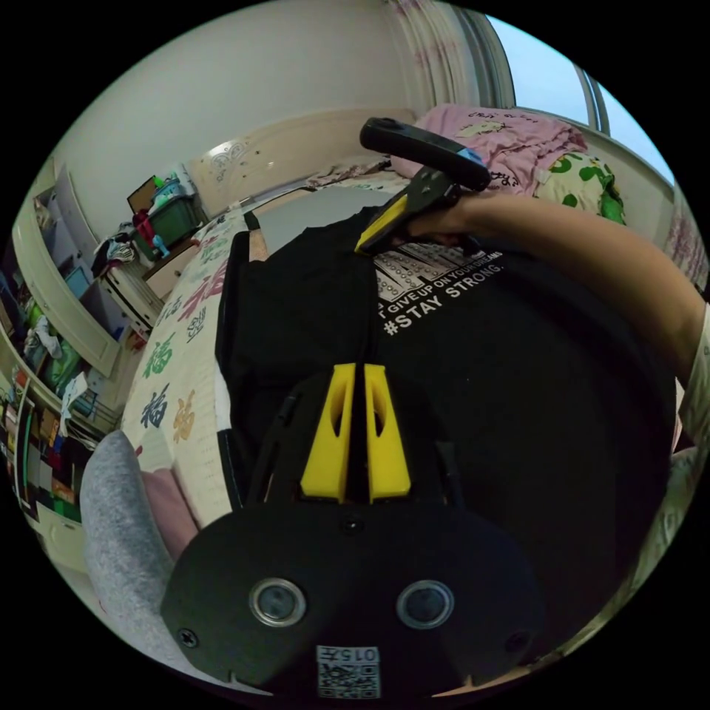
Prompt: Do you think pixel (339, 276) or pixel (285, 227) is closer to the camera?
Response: pixel (339, 276)

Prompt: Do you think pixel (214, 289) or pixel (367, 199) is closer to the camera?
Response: pixel (214, 289)

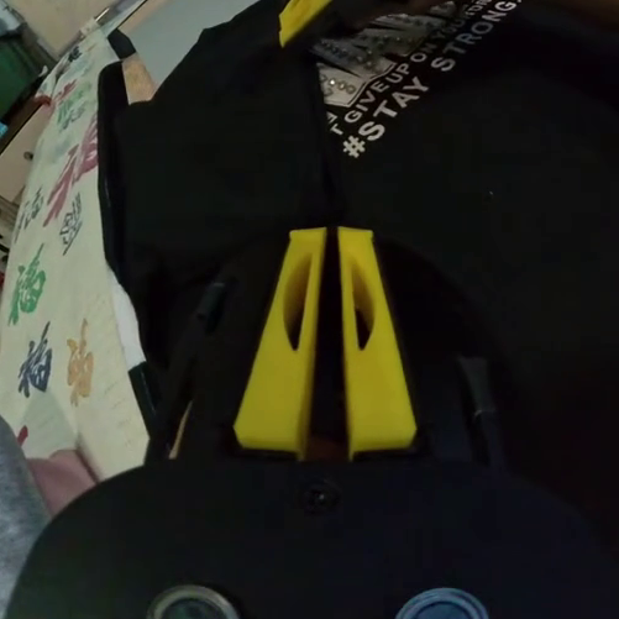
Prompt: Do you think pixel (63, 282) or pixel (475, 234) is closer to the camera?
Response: pixel (475, 234)

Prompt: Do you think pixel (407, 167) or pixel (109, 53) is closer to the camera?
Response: pixel (407, 167)

